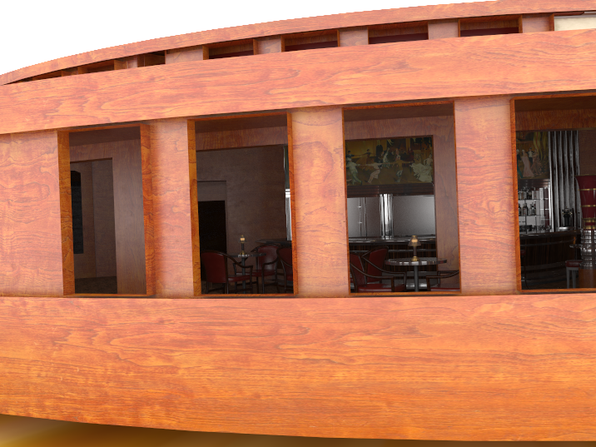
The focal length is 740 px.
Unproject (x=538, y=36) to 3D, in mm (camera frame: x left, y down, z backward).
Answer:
(-1741, -1356, -5403)

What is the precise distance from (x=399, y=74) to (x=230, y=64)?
4.30 feet

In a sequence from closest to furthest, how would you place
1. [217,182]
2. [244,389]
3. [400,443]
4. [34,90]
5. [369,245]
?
[244,389]
[34,90]
[400,443]
[369,245]
[217,182]

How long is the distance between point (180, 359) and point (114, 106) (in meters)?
2.15

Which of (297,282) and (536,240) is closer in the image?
(297,282)

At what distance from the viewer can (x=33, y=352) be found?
6.44m

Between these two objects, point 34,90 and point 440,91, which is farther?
point 34,90

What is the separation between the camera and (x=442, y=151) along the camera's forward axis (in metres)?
8.12

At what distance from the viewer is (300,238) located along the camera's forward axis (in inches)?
232

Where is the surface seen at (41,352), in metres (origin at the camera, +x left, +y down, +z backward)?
(2.25, 1.13, -6.40)

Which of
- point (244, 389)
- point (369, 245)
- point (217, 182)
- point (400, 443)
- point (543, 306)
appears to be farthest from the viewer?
point (217, 182)

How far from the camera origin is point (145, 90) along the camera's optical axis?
5977 mm

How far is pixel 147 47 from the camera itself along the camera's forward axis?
915 cm

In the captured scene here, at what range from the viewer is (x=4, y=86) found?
255 inches

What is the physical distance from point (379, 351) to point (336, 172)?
142cm

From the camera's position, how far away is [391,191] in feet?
57.7

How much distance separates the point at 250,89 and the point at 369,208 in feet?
40.3

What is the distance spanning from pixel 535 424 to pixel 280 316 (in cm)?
202

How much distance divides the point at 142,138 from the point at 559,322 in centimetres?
355

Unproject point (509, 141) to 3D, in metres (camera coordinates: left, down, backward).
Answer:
(-1.59, -0.62, -5.64)

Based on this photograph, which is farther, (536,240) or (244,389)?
(536,240)

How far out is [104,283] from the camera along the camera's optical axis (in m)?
14.3

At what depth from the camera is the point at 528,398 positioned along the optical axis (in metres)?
5.46
